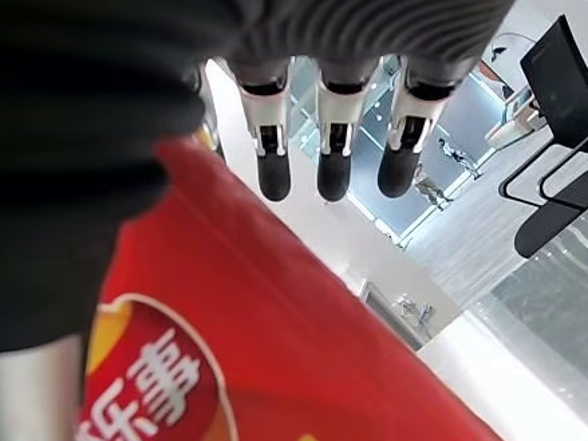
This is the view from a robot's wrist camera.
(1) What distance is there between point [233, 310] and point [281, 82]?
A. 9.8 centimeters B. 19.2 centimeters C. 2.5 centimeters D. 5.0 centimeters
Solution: A
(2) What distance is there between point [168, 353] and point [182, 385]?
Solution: 0.6 centimeters
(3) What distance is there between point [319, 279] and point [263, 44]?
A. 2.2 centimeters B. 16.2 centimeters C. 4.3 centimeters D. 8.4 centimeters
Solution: C
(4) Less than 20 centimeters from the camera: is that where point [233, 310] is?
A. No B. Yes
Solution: B
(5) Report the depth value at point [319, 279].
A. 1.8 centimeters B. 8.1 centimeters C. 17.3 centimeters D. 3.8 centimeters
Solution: B
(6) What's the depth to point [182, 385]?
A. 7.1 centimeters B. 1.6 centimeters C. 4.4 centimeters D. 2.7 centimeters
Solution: A
